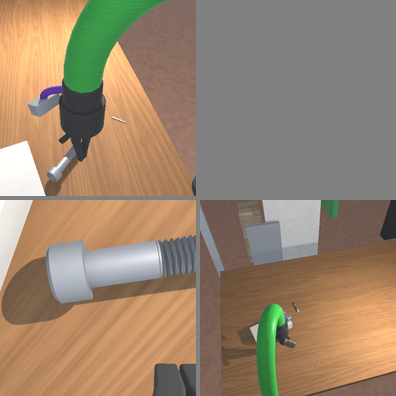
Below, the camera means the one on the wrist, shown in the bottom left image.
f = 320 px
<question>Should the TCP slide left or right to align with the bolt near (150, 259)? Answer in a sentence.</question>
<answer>Measured against the claw, the bolt near (150, 259) lies left.</answer>
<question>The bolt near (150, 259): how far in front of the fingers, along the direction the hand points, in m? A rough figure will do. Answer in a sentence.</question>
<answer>Ignoring sideways offset, the bolt near (150, 259) is ahead of the fingertips along the tool axis by 0.04 metres.</answer>
